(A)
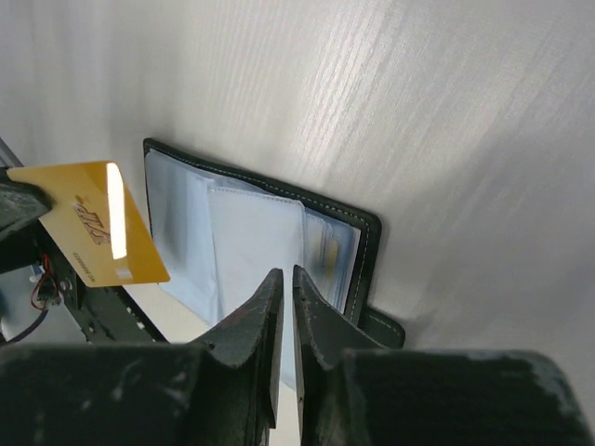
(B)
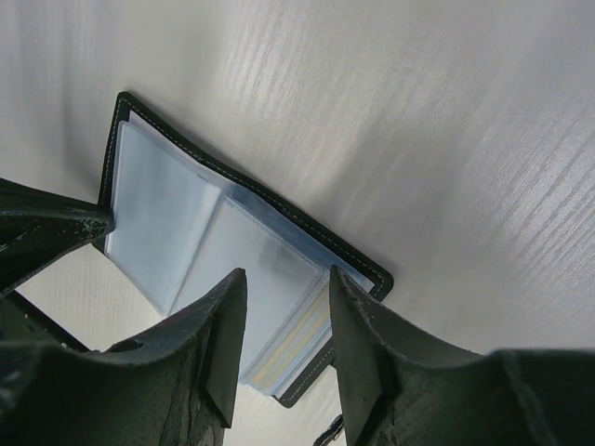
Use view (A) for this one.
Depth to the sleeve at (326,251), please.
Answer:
6 inches, roughly.
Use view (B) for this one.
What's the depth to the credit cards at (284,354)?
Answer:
7 inches or so.
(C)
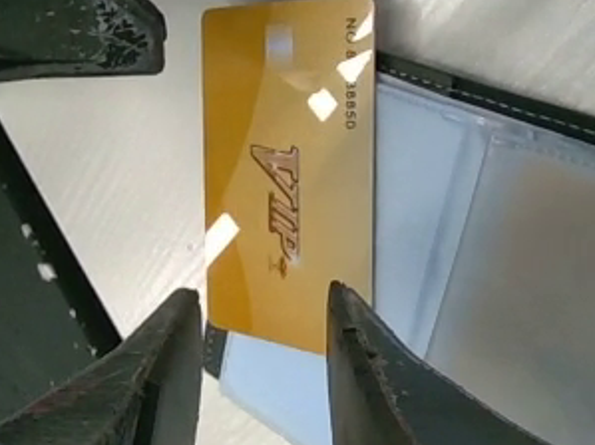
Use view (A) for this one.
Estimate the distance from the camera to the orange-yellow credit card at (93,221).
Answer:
The camera is 7 inches from the orange-yellow credit card at (93,221).
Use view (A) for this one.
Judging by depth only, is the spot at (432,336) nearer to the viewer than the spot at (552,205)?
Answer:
No.
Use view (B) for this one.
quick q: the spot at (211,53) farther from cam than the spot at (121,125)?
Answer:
No.
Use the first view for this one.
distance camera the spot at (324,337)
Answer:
The spot at (324,337) sits about 3 inches away.
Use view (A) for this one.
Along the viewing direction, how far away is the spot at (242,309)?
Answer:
It's 4 inches away.
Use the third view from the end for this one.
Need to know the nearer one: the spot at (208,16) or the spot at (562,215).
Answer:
Closer: the spot at (562,215)
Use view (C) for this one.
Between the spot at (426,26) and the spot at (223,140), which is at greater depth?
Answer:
That would be the spot at (223,140).
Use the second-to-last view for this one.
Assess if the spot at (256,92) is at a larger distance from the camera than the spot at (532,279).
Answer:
Yes.
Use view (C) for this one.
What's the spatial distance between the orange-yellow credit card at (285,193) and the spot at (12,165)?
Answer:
Close to 6 inches.
